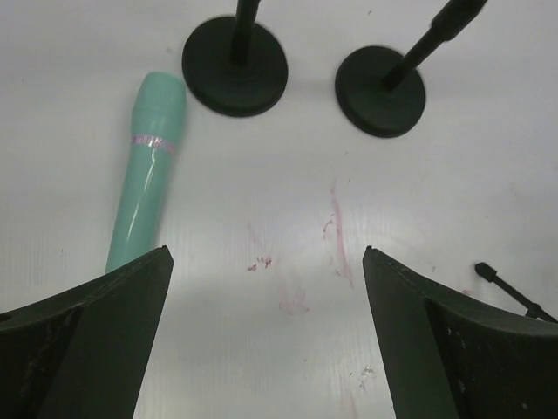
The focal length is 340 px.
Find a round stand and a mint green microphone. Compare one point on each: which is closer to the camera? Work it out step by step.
Round stand: pixel (235, 91), depth ≈ 34.1 cm
Mint green microphone: pixel (159, 108), depth ≈ 29.3 cm
Comparison: 29.3 < 34.1
Answer: mint green microphone
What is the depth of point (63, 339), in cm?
7.6
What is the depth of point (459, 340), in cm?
7.0
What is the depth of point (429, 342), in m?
0.083
